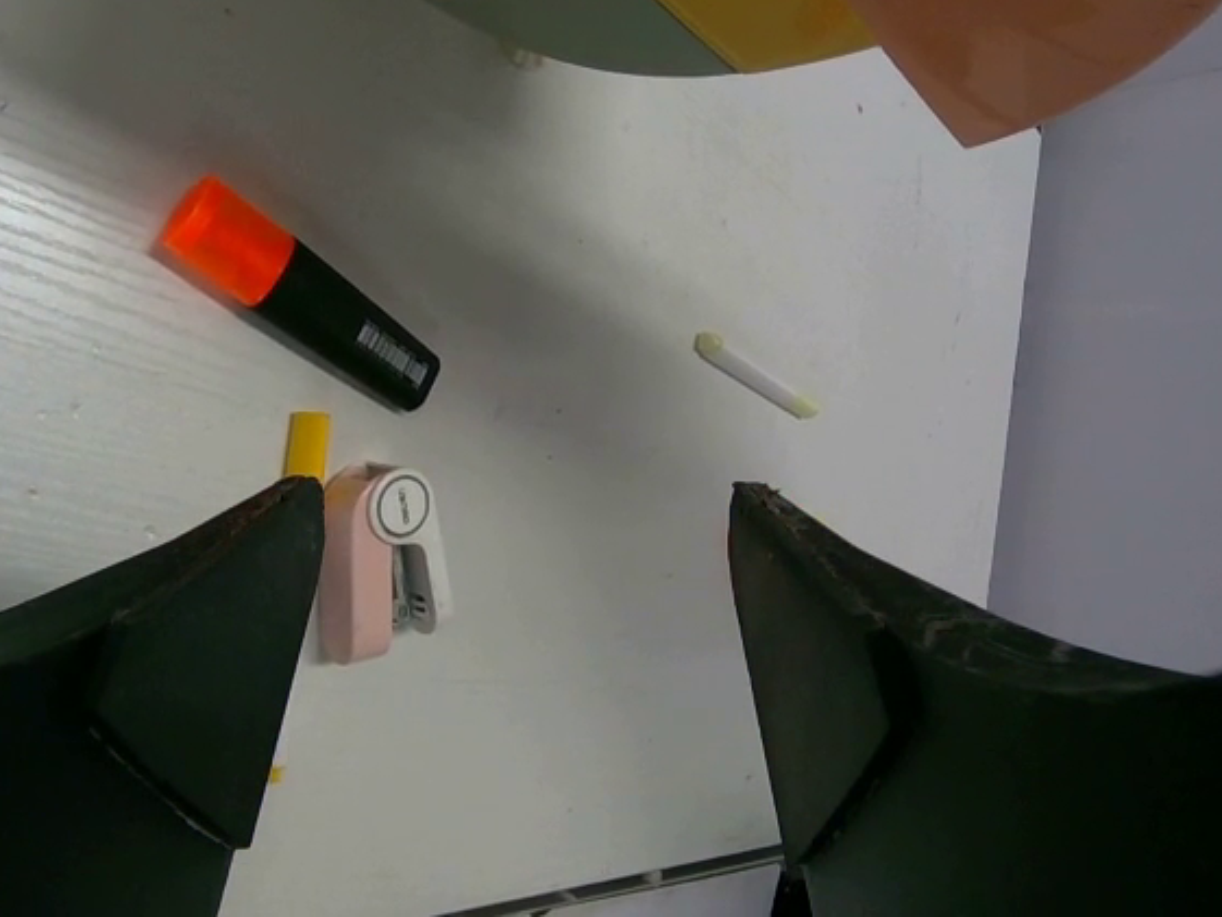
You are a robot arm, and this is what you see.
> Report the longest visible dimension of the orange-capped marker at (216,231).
10.4cm.
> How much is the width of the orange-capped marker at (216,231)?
2.5cm.
